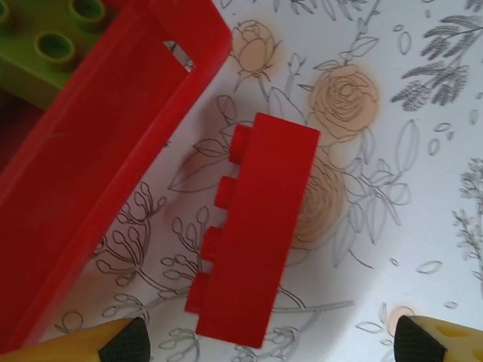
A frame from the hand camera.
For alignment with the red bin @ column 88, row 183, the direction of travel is left.
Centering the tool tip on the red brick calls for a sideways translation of 0.5 centimetres left.
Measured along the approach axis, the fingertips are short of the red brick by 1.2 centimetres.
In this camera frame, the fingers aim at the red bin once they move up.
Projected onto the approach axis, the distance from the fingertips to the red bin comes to 0.8 centimetres.
